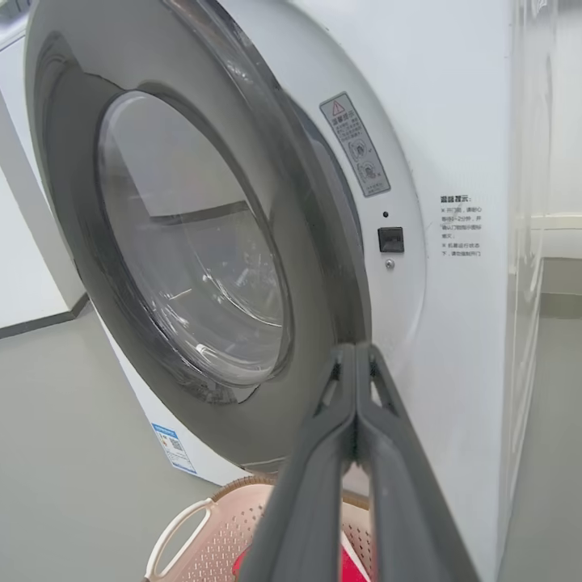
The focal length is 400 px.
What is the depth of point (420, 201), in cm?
28.3
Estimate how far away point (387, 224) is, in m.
0.322
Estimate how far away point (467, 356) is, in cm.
32.0
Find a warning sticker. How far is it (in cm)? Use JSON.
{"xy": [356, 145], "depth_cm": 30.2}
